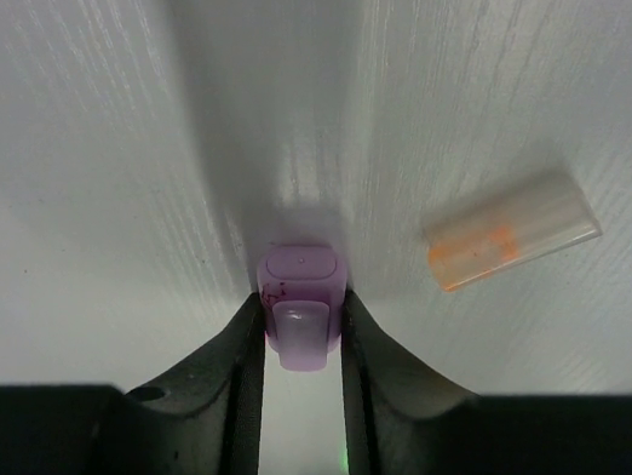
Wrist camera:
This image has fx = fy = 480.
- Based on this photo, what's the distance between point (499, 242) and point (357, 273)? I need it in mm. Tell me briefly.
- approx 40 mm
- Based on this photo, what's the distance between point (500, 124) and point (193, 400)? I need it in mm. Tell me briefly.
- approx 78 mm
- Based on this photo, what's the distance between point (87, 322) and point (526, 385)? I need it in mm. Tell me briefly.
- approx 176 mm
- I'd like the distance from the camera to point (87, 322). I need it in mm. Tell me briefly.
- About 169 mm from the camera.
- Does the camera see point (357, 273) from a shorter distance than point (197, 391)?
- no
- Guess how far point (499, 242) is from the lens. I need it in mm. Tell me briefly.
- Roughly 122 mm from the viewpoint.
